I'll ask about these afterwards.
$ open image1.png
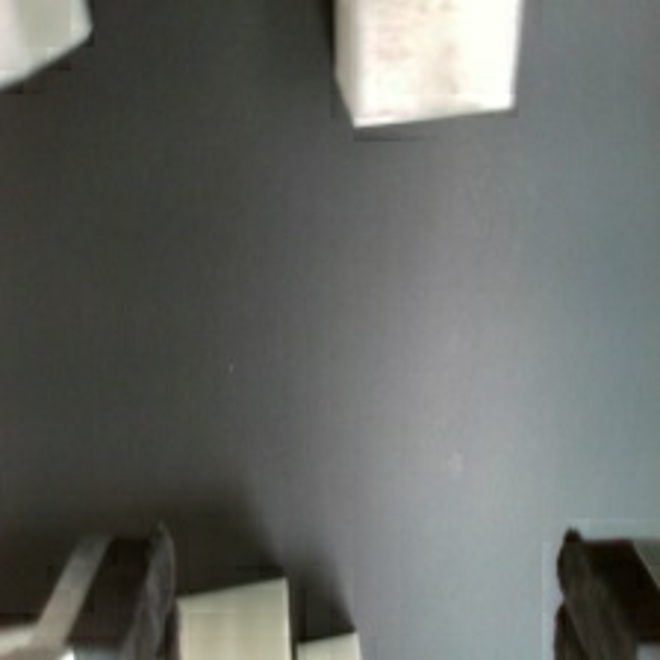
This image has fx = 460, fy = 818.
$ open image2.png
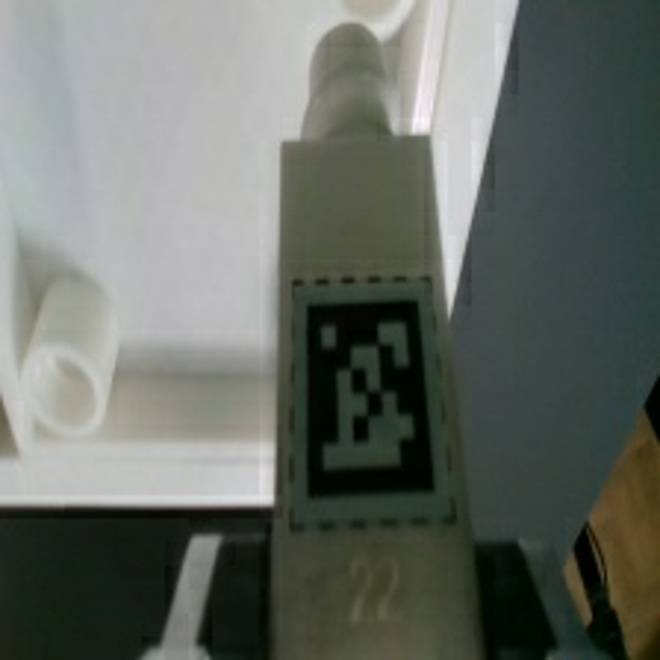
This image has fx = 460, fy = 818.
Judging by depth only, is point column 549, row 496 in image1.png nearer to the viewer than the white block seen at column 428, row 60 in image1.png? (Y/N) N.
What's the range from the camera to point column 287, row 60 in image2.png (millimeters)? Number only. 174
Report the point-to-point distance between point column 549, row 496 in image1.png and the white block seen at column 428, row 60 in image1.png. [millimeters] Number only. 106
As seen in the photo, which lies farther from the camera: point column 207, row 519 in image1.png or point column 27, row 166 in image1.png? point column 207, row 519 in image1.png
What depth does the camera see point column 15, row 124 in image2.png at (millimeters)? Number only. 172
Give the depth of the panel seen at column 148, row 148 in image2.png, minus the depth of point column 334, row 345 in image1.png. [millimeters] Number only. 50
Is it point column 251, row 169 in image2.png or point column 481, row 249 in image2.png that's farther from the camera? point column 481, row 249 in image2.png
